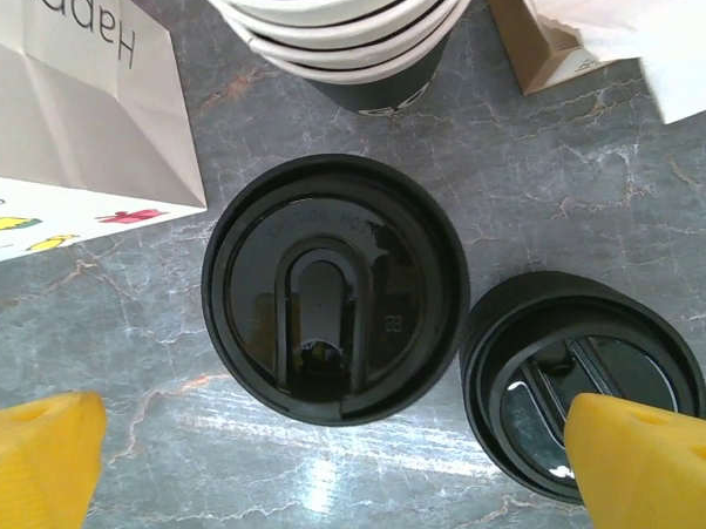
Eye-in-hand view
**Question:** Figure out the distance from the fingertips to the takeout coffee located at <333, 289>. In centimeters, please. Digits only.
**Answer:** 4.7

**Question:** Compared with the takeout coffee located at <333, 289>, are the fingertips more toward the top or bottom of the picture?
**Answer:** bottom

